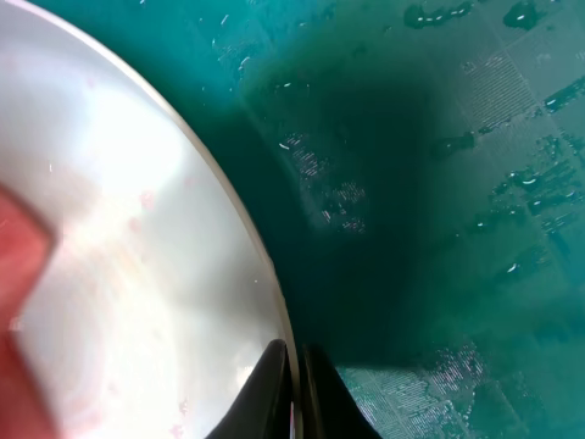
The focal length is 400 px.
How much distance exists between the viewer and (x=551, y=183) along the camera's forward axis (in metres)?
0.08

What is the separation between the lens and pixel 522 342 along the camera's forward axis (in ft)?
0.28

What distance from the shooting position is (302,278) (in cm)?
9.4

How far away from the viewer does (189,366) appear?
4.14 inches

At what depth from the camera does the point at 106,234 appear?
0.343 feet

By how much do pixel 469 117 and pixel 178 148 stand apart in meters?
0.06

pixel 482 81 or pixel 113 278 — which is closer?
pixel 482 81

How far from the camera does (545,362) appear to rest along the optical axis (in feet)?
0.28

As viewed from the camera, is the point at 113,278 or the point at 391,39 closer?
the point at 391,39

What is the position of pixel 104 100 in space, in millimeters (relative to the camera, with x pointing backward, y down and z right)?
(-96, -29, -46)

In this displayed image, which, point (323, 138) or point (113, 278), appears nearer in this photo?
point (323, 138)

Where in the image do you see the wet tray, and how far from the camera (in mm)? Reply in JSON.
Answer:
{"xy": [492, 220], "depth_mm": 81}

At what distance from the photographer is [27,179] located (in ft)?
0.35

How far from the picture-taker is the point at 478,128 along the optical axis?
0.256 ft

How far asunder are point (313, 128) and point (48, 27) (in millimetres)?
71

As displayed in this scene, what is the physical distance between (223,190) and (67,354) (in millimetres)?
72

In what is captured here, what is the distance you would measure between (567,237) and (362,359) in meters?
0.05

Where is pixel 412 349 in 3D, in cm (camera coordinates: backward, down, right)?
(-9.2, 3.0, 2.8)
